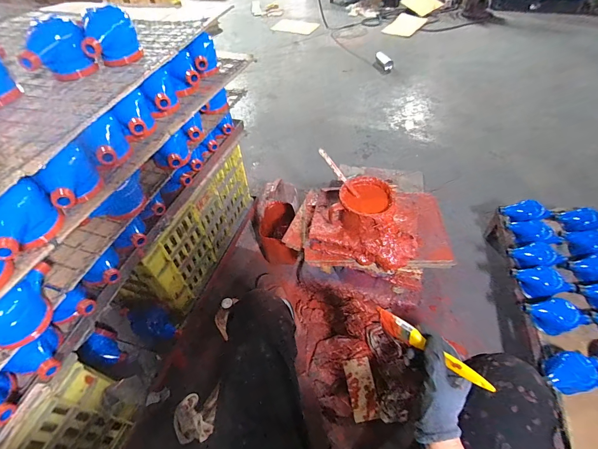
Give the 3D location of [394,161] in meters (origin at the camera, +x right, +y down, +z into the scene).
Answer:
(0.547, -0.361, 1.767)

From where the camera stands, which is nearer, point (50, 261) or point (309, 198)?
point (50, 261)

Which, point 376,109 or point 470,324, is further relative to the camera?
point 376,109

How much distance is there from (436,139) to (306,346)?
138.6 cm

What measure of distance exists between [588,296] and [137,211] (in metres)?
1.233

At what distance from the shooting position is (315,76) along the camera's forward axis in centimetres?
248.7

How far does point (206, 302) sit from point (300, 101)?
1756mm

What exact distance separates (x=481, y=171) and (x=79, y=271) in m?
1.815

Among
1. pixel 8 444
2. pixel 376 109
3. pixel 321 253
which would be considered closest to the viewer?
pixel 8 444

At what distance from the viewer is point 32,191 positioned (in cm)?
42.4

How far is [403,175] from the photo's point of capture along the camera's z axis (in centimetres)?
155.2

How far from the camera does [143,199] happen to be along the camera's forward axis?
64.3 centimetres

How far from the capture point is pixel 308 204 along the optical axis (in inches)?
40.38

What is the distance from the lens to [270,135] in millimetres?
1796

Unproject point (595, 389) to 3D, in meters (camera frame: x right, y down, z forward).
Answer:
(0.704, 0.391, 0.734)

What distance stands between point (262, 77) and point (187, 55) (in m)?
2.087

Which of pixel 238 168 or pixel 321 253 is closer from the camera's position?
pixel 321 253

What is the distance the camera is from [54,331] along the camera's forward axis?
1.871 feet

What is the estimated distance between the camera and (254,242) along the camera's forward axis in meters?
1.340

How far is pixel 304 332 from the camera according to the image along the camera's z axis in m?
1.025

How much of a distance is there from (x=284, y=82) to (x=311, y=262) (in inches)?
81.60

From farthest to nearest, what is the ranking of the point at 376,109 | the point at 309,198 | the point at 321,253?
the point at 376,109 → the point at 309,198 → the point at 321,253

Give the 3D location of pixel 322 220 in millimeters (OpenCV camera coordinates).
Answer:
(70, -13, 921)
